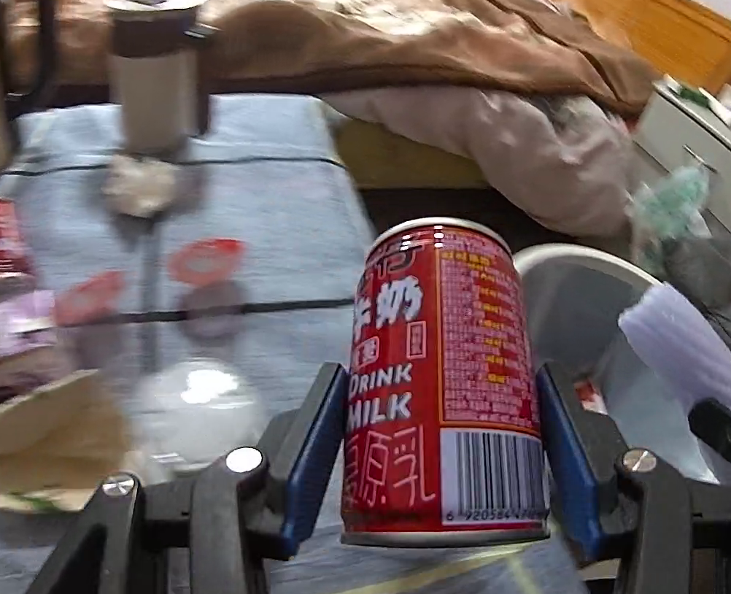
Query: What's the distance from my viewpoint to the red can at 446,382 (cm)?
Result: 10 cm
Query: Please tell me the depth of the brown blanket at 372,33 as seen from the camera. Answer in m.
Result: 0.75 m
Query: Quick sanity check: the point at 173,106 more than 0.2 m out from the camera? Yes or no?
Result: Yes
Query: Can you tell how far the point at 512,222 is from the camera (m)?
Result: 1.10 m
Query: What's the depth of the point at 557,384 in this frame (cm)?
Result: 10 cm
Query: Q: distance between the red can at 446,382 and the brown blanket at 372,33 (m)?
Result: 0.83 m
